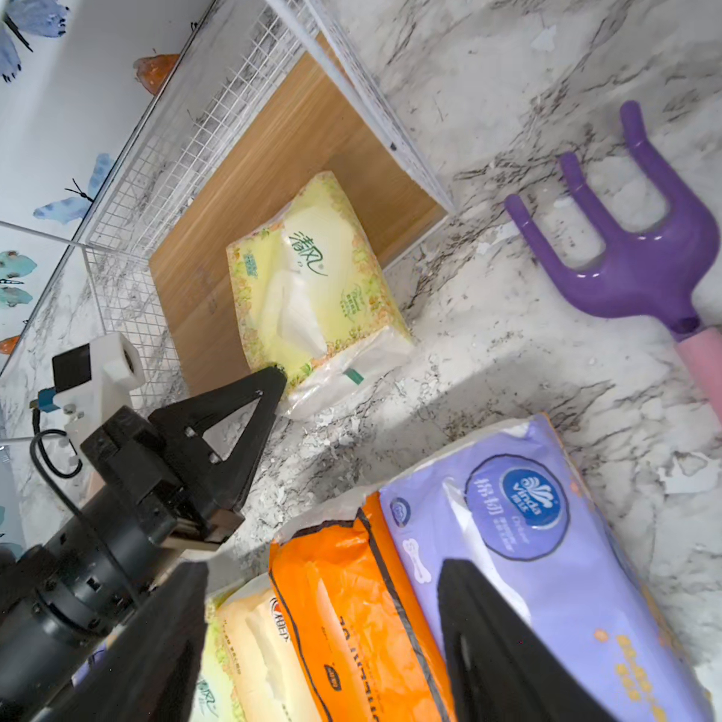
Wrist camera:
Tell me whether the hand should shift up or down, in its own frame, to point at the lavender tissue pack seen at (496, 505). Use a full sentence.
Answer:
In the gripper frame, pointing straight at the lavender tissue pack seen at (496, 505) requires the gripper to move down.
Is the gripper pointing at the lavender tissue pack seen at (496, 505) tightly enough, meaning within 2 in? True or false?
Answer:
False.
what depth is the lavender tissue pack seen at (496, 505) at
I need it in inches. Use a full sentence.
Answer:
By my estimate, the lavender tissue pack seen at (496, 505) is 7.7 in from the camera.
